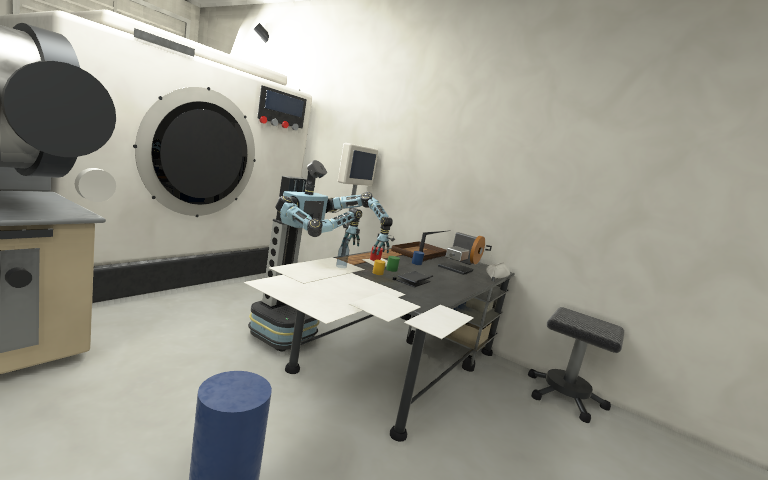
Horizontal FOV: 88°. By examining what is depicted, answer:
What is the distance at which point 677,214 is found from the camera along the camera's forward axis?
2.718 metres

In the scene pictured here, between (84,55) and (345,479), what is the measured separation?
303.4cm

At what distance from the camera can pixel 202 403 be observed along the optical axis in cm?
138.2

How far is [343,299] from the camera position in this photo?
202.3cm

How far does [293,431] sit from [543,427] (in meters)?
1.585

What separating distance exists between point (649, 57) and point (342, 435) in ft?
10.339

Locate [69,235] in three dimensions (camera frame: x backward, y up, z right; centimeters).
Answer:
(-212.2, 2.4, -167.9)

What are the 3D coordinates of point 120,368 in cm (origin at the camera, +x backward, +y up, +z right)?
(-235.0, -75.9, -155.7)

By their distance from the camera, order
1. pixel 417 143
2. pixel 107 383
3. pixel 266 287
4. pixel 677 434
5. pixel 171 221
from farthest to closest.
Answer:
pixel 417 143 > pixel 171 221 > pixel 677 434 > pixel 107 383 > pixel 266 287

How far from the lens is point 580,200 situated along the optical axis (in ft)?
9.969

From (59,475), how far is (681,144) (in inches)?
151.18

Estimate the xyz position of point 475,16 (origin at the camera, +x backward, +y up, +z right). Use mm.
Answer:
(-3379, 1899, 778)

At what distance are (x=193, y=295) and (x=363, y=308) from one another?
2.246 meters

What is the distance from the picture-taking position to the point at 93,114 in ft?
6.564

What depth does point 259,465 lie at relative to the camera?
1535 mm

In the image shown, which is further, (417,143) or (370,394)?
(417,143)

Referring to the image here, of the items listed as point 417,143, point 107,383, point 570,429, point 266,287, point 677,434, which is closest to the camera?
point 266,287

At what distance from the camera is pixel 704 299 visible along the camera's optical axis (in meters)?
2.671

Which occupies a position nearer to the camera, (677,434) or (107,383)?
(107,383)

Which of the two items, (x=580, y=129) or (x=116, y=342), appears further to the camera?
(x=580, y=129)

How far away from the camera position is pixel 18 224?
6.227 feet

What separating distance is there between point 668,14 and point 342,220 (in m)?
2.585

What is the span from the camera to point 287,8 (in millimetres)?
4550
